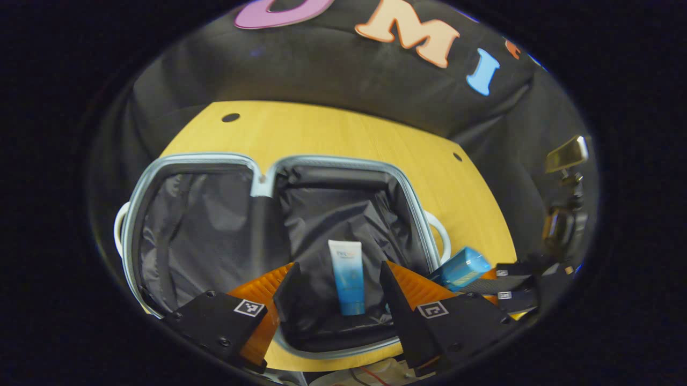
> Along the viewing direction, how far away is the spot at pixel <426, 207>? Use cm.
37.0 centimeters.
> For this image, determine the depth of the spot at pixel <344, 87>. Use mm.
420 millimeters.
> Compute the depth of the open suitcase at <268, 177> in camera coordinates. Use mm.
210 millimeters.
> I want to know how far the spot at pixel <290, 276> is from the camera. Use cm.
11.5 centimeters.
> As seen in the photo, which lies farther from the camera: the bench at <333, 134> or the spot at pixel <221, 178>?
The bench at <333, 134>.
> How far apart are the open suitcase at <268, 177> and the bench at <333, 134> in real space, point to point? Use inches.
11.0 inches.
